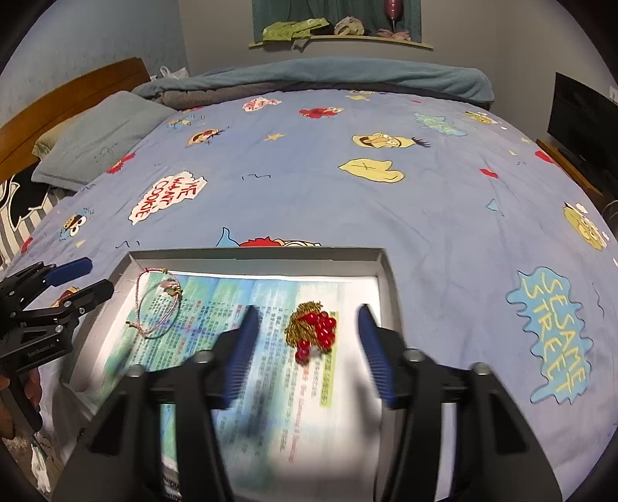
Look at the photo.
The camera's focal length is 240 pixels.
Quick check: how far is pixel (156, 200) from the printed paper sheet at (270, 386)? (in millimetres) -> I get 383 millimetres.
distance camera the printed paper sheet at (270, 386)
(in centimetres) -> I'd estimate 15.0 centimetres.
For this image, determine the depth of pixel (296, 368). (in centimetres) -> 15.8 centimetres, roughly.
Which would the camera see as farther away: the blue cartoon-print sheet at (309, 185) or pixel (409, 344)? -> The blue cartoon-print sheet at (309, 185) lies farther out.
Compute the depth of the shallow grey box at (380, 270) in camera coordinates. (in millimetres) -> 188 millimetres or so.
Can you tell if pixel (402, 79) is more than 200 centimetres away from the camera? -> no
